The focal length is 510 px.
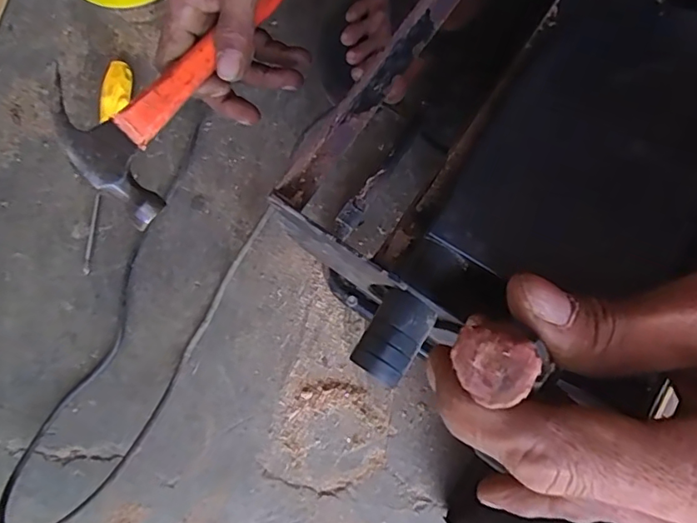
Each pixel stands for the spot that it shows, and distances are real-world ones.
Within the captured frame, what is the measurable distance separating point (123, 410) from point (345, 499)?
22.0cm

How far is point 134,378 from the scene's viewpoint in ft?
1.620

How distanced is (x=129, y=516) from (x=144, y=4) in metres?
0.535

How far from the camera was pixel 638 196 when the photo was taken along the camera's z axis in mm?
296

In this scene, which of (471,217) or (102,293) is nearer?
(471,217)

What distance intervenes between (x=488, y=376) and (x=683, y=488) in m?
0.048

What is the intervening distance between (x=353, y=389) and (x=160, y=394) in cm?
18.3

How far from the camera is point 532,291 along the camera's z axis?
0.505 feet

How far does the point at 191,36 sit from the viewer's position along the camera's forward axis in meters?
0.312

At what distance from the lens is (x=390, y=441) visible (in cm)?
50.4

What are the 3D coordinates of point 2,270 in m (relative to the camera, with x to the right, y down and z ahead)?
(-0.344, 0.007, 0.500)

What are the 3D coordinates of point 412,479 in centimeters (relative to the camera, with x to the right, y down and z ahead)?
(5.8, 19.7, 49.9)

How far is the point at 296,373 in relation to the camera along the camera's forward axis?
50.6 centimetres

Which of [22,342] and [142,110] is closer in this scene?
[142,110]

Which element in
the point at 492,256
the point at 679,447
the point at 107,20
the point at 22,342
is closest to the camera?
the point at 679,447

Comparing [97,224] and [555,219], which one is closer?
[555,219]

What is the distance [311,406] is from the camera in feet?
1.643

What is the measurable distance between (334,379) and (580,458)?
0.385 m

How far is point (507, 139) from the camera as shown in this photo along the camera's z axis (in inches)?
11.65

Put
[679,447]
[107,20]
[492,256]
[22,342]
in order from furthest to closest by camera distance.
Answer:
[107,20] > [22,342] > [492,256] > [679,447]

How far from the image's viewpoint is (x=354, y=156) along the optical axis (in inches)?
21.39

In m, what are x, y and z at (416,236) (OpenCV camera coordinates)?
(0.043, -0.017, 0.330)

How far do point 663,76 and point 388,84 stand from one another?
170 mm
